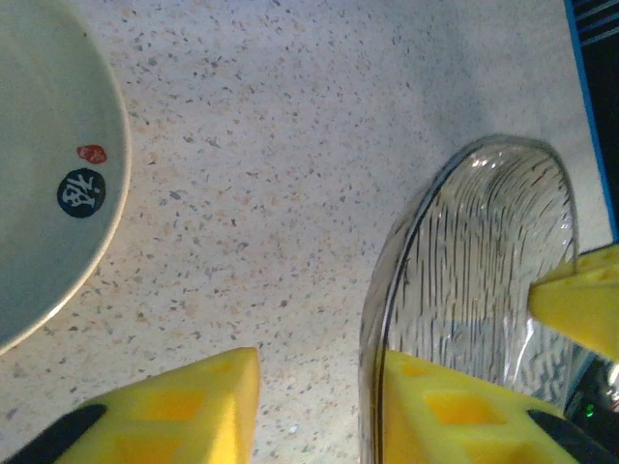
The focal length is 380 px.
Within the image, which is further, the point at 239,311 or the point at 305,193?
the point at 305,193

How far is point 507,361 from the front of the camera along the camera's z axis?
0.554 feet

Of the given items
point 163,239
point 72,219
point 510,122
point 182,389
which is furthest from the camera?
point 510,122

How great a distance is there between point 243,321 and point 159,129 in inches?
3.66

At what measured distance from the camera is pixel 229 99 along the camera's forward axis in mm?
181

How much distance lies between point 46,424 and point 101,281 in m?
0.05

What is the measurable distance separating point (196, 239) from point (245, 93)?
0.253 feet

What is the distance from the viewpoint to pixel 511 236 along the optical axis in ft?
0.55

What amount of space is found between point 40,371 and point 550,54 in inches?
22.15

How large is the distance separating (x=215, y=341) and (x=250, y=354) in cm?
8.4

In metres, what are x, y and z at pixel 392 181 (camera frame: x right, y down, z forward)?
(0.055, -0.033, 0.249)

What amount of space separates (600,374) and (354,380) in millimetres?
374

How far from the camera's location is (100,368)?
0.14m

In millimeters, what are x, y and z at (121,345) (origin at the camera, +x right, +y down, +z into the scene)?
(-72, 44, 144)

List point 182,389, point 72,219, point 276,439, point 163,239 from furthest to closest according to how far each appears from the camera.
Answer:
point 276,439
point 163,239
point 72,219
point 182,389

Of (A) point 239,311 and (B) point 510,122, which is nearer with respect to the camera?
(A) point 239,311

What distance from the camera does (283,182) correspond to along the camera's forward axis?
19.6 centimetres

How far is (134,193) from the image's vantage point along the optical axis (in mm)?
151

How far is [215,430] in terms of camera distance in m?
0.06

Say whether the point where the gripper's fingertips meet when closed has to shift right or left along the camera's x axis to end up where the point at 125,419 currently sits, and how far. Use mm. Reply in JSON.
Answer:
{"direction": "left", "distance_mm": 31}

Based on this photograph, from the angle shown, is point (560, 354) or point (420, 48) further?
point (420, 48)

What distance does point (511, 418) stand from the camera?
0.199ft

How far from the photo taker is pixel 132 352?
14.5cm

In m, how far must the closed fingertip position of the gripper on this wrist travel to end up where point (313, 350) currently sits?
0.11

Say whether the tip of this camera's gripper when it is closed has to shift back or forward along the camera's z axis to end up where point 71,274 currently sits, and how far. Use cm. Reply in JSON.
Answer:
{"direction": "forward", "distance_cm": 2.8}

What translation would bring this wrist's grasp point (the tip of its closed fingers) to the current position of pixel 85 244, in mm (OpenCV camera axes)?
(-77, -30, 33)

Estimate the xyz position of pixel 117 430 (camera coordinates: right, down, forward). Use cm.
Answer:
(-3.0, 3.1, 5.8)
